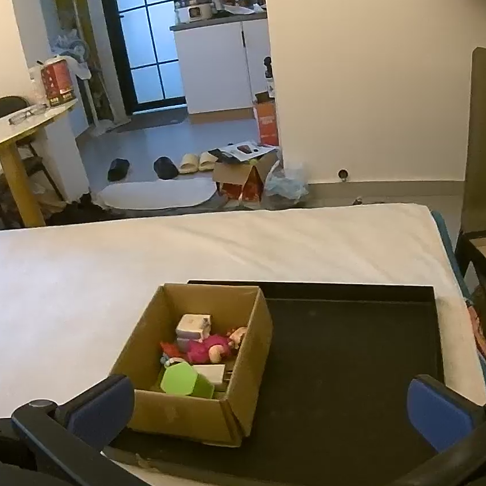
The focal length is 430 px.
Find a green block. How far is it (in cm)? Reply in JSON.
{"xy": [179, 381], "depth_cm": 49.0}
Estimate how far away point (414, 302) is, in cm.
64.8
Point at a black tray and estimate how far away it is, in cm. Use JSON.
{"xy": [347, 350], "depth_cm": 59.2}
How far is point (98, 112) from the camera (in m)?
3.17
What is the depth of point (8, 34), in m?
1.46
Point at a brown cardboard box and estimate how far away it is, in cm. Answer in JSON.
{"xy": [223, 420], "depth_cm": 43.5}
